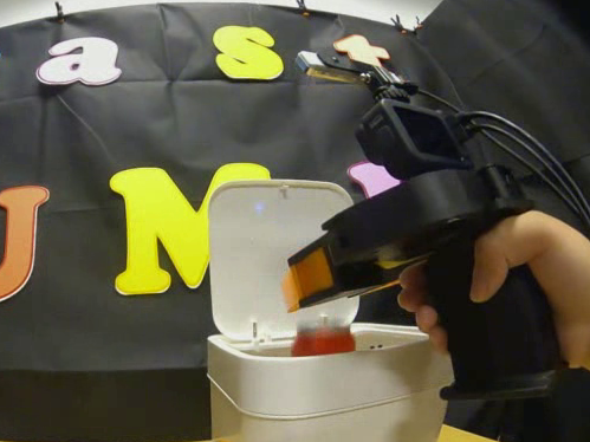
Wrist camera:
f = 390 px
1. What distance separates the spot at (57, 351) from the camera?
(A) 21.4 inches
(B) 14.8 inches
(A) 21.4 inches
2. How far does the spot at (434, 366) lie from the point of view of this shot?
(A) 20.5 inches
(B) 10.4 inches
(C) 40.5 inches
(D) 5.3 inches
(B) 10.4 inches
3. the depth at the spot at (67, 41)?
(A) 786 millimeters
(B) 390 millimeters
(A) 786 millimeters
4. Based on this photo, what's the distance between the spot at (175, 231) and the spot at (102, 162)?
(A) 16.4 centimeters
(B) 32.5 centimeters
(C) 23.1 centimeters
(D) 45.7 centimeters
(C) 23.1 centimeters
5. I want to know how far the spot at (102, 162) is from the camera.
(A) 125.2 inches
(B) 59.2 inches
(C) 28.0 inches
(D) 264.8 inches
(C) 28.0 inches
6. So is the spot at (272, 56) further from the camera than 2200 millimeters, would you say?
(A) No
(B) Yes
(A) No
